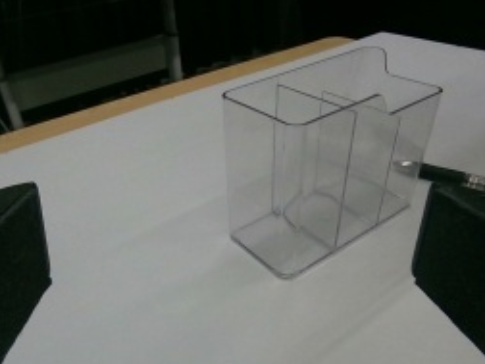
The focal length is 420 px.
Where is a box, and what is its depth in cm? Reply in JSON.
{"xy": [328, 172], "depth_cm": 22.6}
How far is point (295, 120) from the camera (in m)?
0.254
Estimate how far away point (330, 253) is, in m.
0.271
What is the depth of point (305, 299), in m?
0.244
